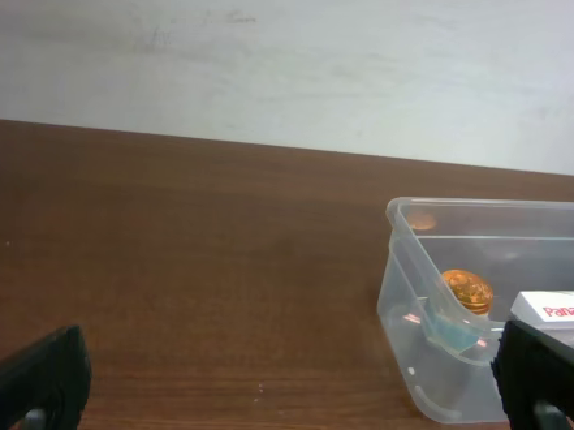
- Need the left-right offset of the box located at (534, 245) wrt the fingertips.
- 208 mm right.
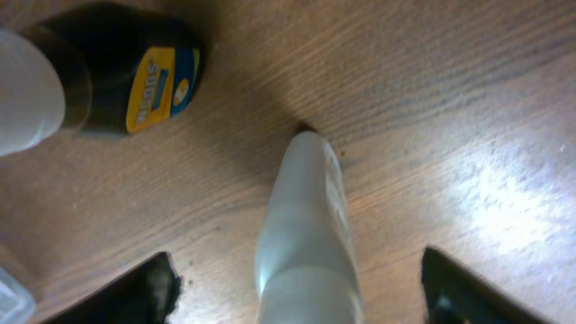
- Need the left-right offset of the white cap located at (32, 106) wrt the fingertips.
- 59 mm left.
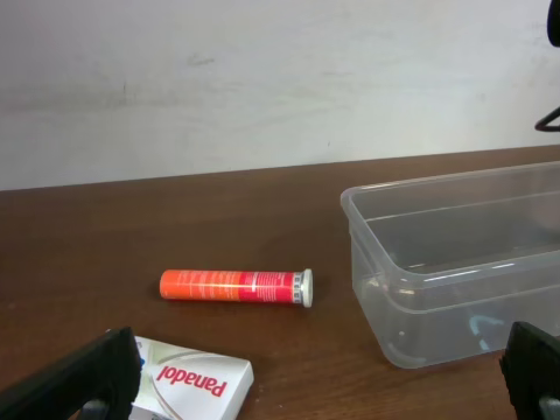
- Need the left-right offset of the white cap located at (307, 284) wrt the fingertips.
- 16 mm left.
